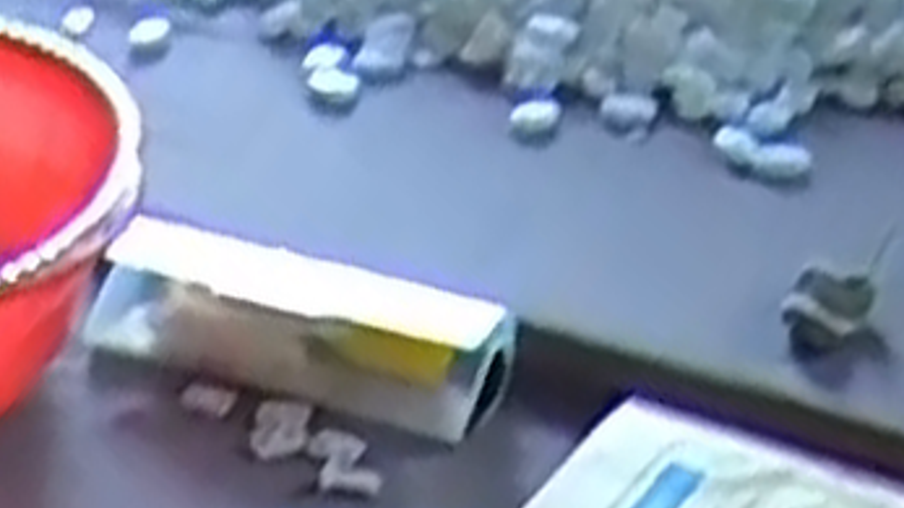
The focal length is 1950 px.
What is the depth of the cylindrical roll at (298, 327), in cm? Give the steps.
Edge pixels: (105, 276), (505, 383)
Physical span ≈ 14.6 cm
Apparent span = √((505 - 105)² + (383 - 276)²) = 414 px
Depth = focal length × physical span / apparent span = 1950 × 14.6 / 414 = 68.8 cm
